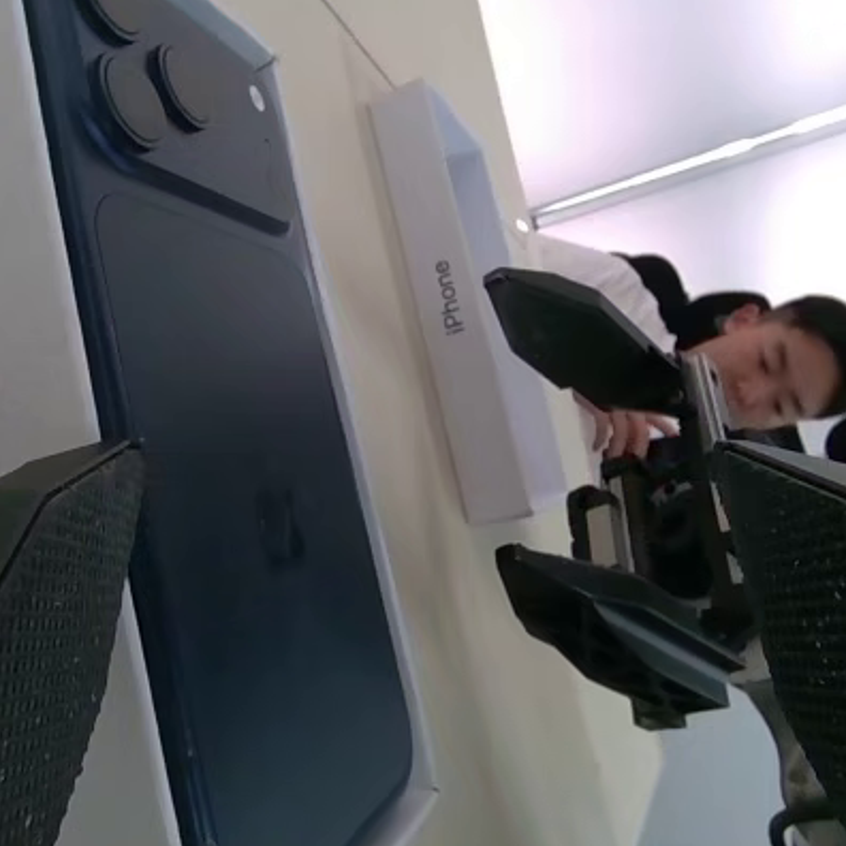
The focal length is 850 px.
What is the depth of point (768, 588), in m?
0.092
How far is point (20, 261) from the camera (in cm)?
12.1
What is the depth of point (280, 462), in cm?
16.2
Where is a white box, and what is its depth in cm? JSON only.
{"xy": [505, 445], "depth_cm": 35.1}
